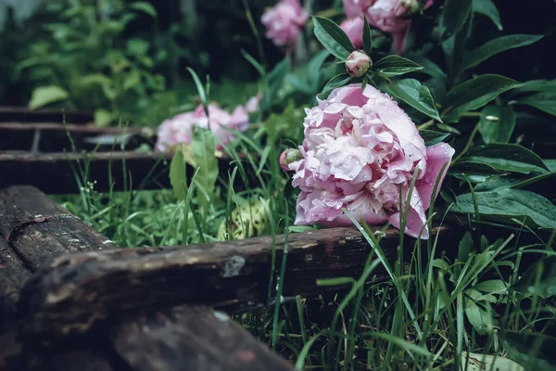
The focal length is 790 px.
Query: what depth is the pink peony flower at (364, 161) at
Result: 783 mm
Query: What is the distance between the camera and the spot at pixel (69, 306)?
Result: 625 mm
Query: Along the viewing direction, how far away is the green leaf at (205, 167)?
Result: 1043 mm
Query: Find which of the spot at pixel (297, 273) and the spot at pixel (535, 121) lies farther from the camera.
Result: the spot at pixel (535, 121)
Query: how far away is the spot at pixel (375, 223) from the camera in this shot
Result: 813 mm
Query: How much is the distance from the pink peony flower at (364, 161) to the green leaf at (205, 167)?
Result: 317 mm
